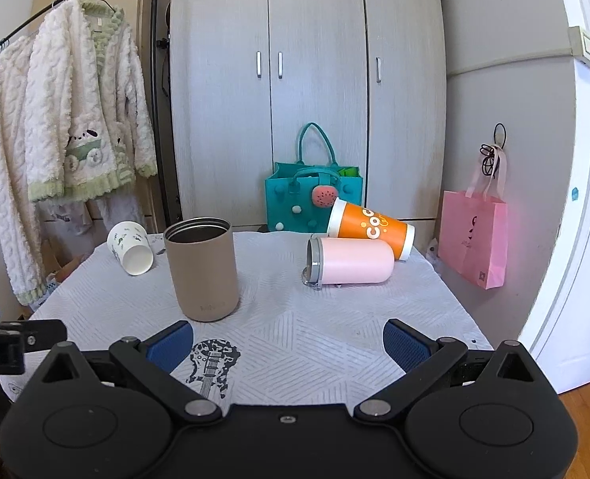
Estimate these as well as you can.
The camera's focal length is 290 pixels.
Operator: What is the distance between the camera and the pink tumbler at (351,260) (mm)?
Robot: 374 mm.
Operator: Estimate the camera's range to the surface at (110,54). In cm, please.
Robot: 65.7 cm.
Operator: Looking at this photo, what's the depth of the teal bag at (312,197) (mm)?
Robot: 864 mm.
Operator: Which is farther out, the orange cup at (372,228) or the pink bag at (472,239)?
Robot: The pink bag.
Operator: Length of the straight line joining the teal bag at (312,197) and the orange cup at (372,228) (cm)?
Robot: 43.7 cm.
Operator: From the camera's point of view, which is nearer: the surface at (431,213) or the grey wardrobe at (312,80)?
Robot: The grey wardrobe at (312,80).
